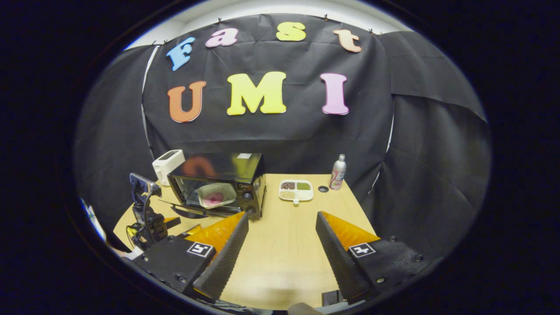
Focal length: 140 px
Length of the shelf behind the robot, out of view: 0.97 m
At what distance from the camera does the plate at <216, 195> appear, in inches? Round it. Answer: 19
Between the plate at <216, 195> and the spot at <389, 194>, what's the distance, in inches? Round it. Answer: 41
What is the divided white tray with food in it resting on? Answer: It is resting on the light wooden table.
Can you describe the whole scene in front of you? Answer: A light wooden table stands in front of black curtains decorated with large colourful letters. Various items sit on the table, and the two jaws of your gripper reach in from the bottom of the view. The wide-angle lens makes the picture round with dark edges.
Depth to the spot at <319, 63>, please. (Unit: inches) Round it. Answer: 24
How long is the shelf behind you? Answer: It is 0.97 m long.
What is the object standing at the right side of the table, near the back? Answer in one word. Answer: Bottle
